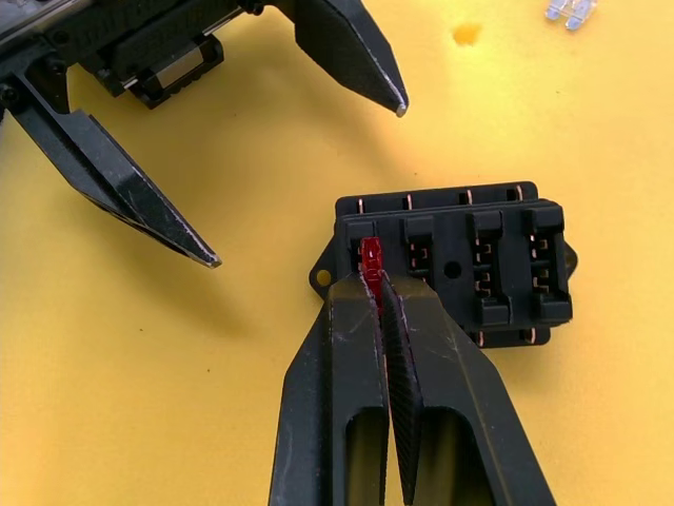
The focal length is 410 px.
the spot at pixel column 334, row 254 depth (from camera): 5.2 inches
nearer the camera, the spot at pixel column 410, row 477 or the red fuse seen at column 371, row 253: the spot at pixel column 410, row 477
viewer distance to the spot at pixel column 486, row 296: 4.7 inches
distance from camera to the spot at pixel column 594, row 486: 4.8 inches
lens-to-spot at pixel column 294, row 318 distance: 5.2 inches
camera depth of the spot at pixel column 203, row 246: 4.5 inches
